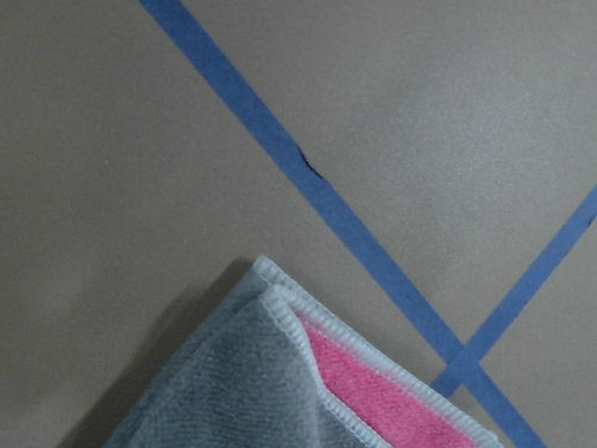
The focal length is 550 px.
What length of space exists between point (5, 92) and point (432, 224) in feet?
0.475

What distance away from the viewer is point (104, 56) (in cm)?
16.5

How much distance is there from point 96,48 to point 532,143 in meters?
0.163

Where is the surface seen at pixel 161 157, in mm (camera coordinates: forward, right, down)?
(171, -42, -21)

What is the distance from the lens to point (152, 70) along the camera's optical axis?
6.68 inches

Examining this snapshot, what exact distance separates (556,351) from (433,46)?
5.24 inches

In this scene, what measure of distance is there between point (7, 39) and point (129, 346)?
0.095 metres

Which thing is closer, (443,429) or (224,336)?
(224,336)

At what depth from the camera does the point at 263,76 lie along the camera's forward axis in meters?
0.181

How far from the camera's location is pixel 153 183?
6.71 inches

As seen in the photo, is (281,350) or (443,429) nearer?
(281,350)

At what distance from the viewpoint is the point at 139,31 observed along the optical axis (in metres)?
0.168

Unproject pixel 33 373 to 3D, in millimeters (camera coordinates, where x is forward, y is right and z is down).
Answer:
(160, -77, 44)

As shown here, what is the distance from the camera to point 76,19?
16.3 cm

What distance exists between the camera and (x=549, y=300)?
0.221 metres

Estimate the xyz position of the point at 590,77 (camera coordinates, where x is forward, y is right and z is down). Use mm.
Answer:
(226, 121, -61)

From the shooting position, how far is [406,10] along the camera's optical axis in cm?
19.7

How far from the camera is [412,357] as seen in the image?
7.89 inches

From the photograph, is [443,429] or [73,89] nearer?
[73,89]

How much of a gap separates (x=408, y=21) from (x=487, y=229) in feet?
0.272

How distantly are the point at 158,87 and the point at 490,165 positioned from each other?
0.125 m
